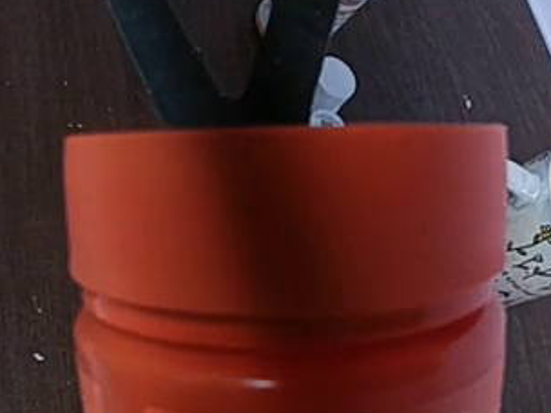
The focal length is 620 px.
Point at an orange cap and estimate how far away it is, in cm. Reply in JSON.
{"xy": [363, 220], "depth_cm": 4.9}
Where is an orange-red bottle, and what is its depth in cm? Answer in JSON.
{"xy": [290, 325], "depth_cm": 5.0}
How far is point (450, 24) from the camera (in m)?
0.546
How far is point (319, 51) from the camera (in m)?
0.105
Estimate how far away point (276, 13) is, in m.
0.105
